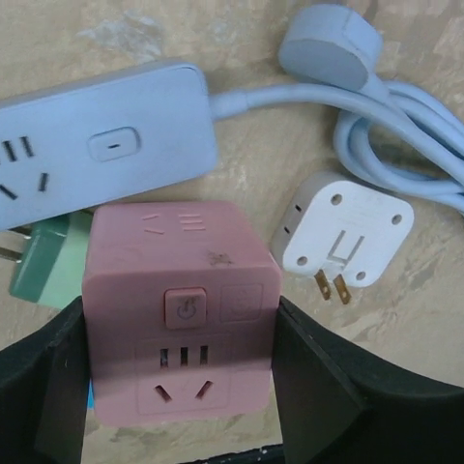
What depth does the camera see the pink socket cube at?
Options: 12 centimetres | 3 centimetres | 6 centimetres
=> 12 centimetres
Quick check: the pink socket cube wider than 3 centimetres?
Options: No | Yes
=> Yes
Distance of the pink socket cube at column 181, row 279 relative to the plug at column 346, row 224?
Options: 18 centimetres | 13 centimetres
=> 13 centimetres
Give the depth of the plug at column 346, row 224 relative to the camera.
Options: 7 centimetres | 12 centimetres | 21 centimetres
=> 21 centimetres
